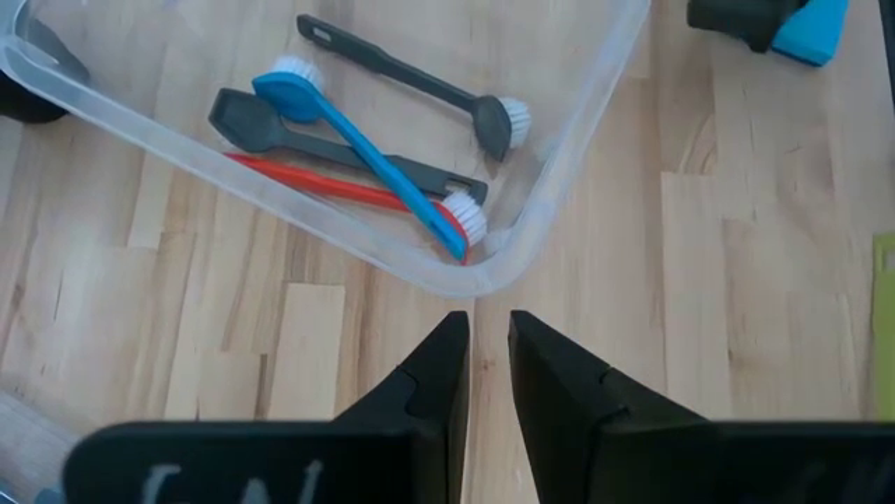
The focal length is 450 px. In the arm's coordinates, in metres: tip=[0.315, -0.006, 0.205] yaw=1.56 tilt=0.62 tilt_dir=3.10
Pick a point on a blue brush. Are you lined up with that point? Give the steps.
Blue brush: at (290, 86)
Spot straight below the gripper: (461, 367)
Error right in the picture: about -0.119 m
Error up in the picture: about 0.187 m
Picture right, in the arm's axes = (cos(yaw), sin(yaw)) = (cos(1.56), sin(1.56)) = (0.011, 1.000)
Picture up, in the arm's axes = (-sin(yaw), cos(yaw)) = (-1.000, 0.011)
Move = error right * picture right + error up * picture up = -0.119 * (0.011, 1.000) + 0.187 * (-1.000, 0.011) = (-0.188, -0.117) m
Target = tip + move = (0.315, -0.006) + (-0.188, -0.117) = (0.127, -0.123) m
Distance to move = sqrt((-0.188)^2 + (-0.117)^2) = 0.221 m
Lined up (within 0.02 m)? 0.221 >= 0.02, so no
